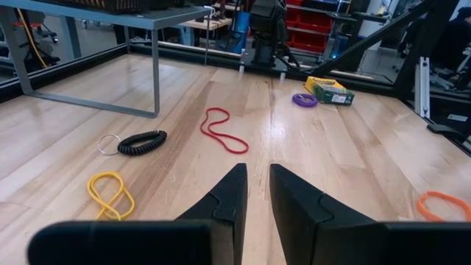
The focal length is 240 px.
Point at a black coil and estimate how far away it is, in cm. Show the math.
Position in the image: (156, 136)
Edge pixels: (117, 150), (165, 138)
Size in the image = √((165 - 117)² + (150 - 138)²) = 49 px
Real size ≈ 5.7 cm
Depth = focal length × real size / size in the image = 240 × 5.7 / 49 = 27.9 cm
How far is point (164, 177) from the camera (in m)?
0.25
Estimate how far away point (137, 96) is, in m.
0.42
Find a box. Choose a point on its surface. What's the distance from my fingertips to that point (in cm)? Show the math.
Where the fingertips would meet: pixel (259, 176), depth ≈ 11.0 cm
Box: pixel (327, 90), depth ≈ 49.9 cm
Ahead = object depth - fingertip depth = 49.9 - 11.0 = 38.9 cm
Right of the fingertips ≈ 18.0 cm
Down from the fingertips ≈ -11.1 cm
Straight-line distance = √(ahead² + right² + down²) = √(38.9² + 18.0² + (-11.1)²) = 44.3 cm
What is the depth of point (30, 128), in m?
0.30
